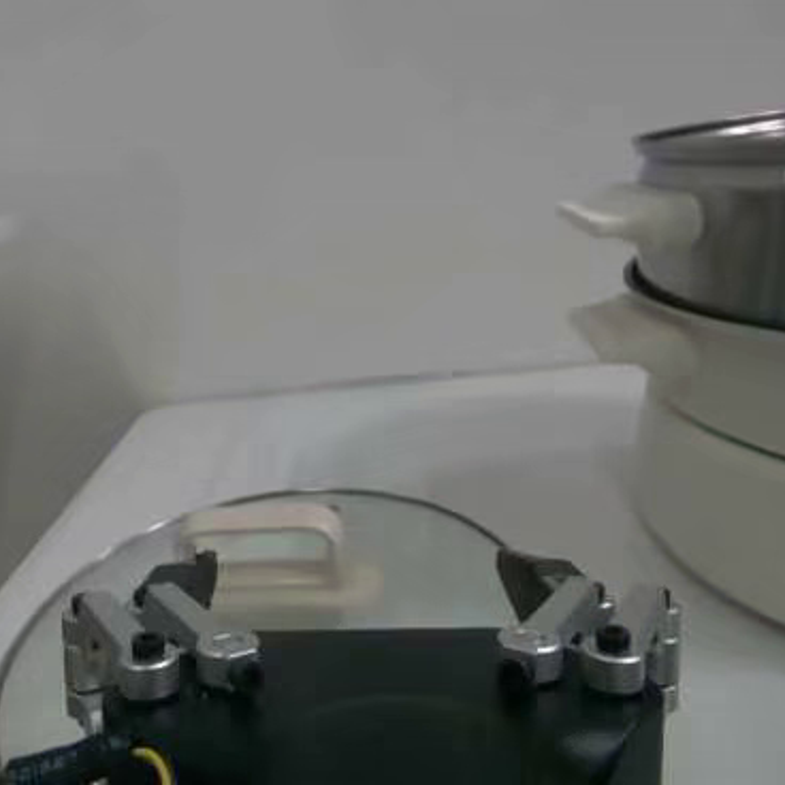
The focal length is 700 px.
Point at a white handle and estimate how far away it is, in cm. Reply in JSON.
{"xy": [649, 216], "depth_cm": 30.5}
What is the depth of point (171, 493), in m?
0.526
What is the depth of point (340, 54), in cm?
60.3
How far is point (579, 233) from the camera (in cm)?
64.5
